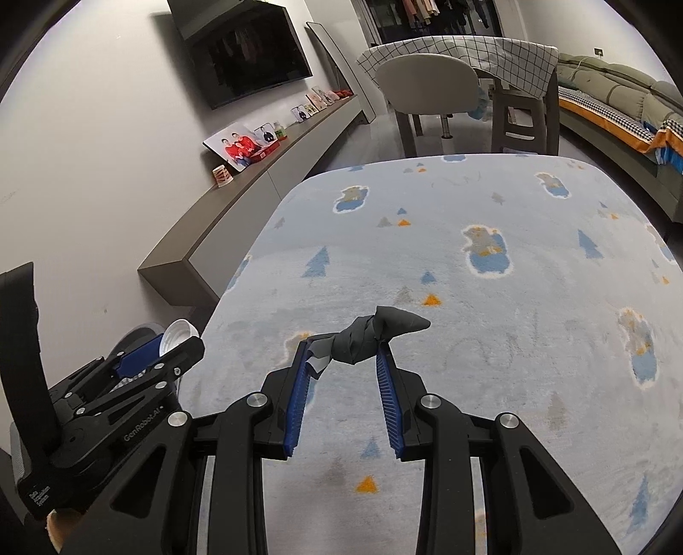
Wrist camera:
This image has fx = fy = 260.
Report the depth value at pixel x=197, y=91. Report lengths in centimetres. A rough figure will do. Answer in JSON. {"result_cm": 84}
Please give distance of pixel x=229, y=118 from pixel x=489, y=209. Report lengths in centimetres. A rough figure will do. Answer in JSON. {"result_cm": 138}
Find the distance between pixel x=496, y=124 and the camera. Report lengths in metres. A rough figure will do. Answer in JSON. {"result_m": 1.00}
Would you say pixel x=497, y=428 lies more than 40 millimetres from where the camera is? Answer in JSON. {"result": true}
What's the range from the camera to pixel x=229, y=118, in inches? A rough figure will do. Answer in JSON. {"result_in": 43}
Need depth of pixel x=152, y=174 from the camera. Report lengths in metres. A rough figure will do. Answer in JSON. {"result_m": 0.74}
